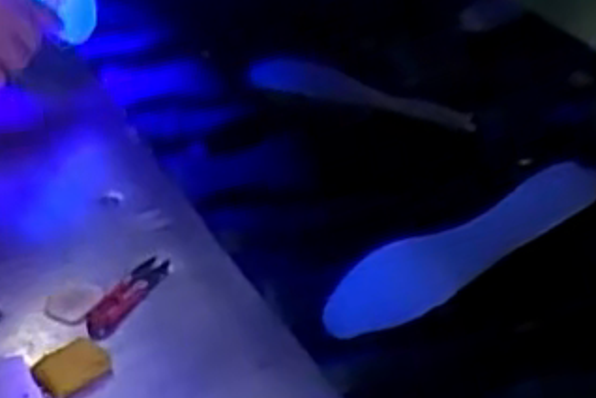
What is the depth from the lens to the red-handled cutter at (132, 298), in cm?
84.1
